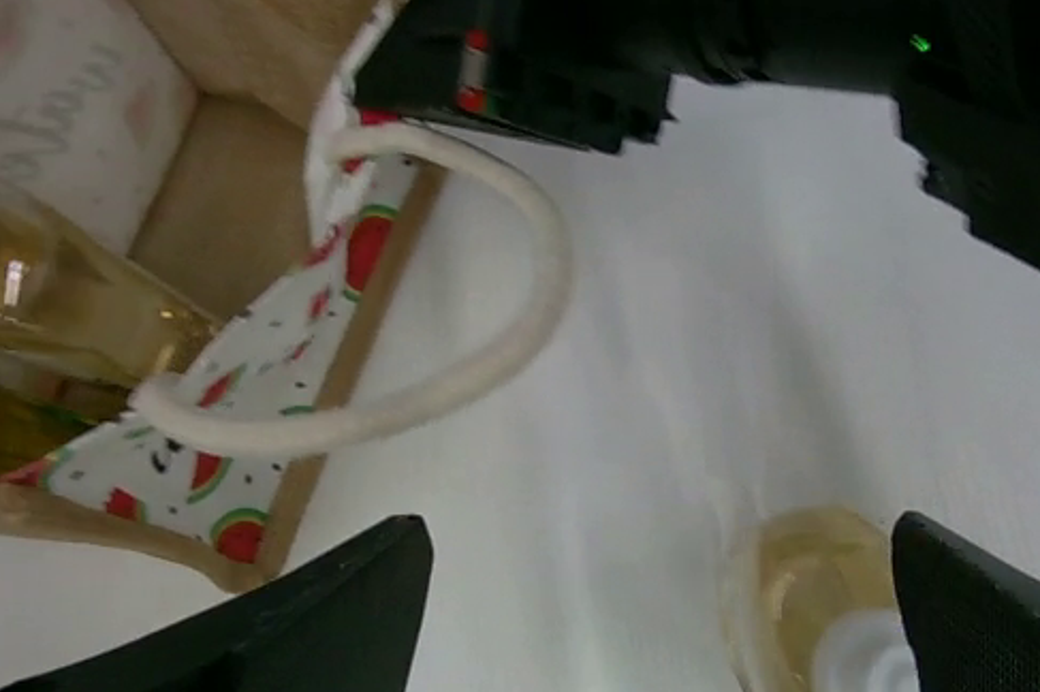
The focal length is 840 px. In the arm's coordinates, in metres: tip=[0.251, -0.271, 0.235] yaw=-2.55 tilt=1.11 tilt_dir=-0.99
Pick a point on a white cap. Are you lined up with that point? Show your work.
White cap: at (865, 684)
Spot straight below the gripper: (652, 591)
Error right in the picture ~ 0.045 m
Error up in the picture ~ -0.028 m
Picture right, in the arm's axes = (cos(yaw), sin(yaw)) = (cos(-2.55), sin(-2.55)) = (-0.830, -0.558)
Picture up, in the arm's axes = (-sin(yaw), cos(yaw)) = (0.558, -0.830)
Move = error right * picture right + error up * picture up = 0.045 * (-0.830, -0.558) + (-0.028) * (0.558, -0.830) = (-0.053, -0.002) m
Goal = tip + move = (0.251, -0.271) + (-0.053, -0.002) = (0.198, -0.273) m
Length of the move = sqrt((-0.053)**2 + (-0.002)**2) = 0.053 m
Lined up (within 0.02 m)? 0.053 >= 0.02, so no
